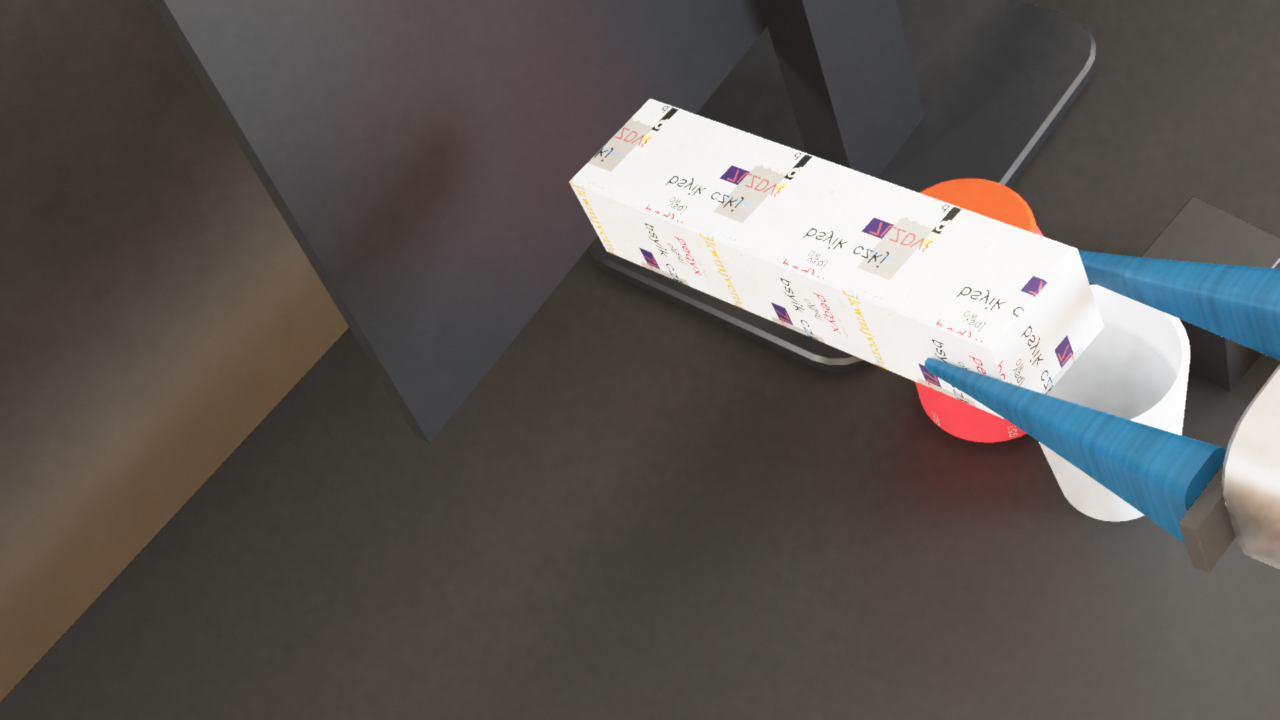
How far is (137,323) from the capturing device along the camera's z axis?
1123mm

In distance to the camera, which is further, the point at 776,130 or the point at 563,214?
the point at 776,130

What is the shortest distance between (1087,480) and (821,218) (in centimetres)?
24.4

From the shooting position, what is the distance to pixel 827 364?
1055 mm

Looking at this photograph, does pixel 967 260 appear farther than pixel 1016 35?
No

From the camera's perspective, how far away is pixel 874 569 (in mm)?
1000

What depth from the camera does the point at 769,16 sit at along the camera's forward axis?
1018mm

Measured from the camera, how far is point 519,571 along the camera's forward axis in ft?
3.43

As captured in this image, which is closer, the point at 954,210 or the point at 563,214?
the point at 954,210

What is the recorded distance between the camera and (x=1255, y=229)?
0.99m

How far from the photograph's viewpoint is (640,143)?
32.38 inches

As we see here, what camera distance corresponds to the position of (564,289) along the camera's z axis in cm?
112.7

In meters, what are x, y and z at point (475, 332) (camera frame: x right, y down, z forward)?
(-0.065, -0.011, 0.943)

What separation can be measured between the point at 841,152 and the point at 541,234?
18.2cm

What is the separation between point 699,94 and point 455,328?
15.8 cm

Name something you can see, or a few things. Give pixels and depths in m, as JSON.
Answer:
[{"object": "box", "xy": [838, 253], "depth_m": 0.749}]

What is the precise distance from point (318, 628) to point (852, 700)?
9.61 inches

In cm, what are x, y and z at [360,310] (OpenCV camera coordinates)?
(-10.3, -1.8, 87.9)
